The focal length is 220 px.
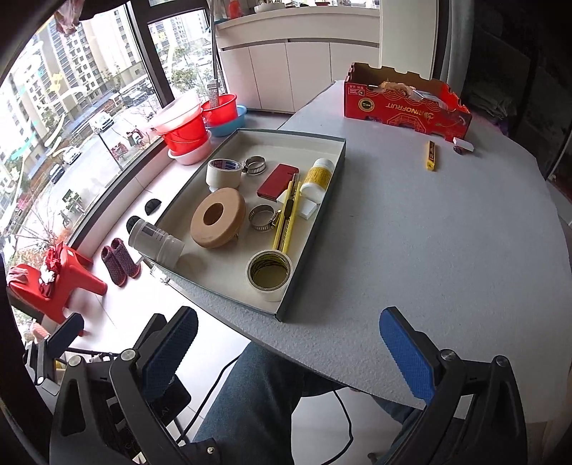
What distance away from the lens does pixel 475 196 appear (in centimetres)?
27.4

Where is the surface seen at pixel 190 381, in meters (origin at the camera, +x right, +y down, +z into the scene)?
(-0.362, 0.506, 0.641)

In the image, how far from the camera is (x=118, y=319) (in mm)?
787

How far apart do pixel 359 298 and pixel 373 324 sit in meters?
0.032

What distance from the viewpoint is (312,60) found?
953mm

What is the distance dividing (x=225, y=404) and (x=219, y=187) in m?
0.308

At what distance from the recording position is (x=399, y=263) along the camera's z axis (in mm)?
236

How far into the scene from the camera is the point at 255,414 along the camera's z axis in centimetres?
23.3

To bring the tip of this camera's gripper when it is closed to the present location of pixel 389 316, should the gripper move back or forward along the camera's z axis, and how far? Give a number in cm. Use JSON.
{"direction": "back", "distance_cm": 3.3}

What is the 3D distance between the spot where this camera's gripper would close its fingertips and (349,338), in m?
0.110

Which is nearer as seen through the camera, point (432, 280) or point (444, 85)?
point (432, 280)

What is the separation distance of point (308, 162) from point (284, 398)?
36.7 centimetres

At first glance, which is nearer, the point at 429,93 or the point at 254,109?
the point at 429,93

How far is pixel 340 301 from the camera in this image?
0.732ft

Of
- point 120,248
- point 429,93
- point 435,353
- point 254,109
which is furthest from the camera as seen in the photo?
point 254,109

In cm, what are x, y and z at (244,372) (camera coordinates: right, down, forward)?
(-6.6, 19.2, 28.8)

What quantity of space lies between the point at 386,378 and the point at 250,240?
0.221 m

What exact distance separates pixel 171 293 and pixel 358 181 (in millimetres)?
859

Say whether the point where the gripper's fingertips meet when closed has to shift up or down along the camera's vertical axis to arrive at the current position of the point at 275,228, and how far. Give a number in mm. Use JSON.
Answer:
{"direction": "up", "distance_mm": 57}

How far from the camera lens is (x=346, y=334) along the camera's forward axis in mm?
203

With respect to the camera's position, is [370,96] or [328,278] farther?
[370,96]

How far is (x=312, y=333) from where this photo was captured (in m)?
0.208

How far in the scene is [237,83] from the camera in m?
1.317

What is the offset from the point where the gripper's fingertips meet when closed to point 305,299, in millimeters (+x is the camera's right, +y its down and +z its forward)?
(17, 22, 99)

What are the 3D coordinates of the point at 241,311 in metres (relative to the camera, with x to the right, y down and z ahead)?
(-0.051, 0.073, 0.228)

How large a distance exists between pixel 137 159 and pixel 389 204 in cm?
155.9

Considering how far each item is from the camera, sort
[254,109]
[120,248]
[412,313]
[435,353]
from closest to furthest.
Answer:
1. [435,353]
2. [412,313]
3. [120,248]
4. [254,109]
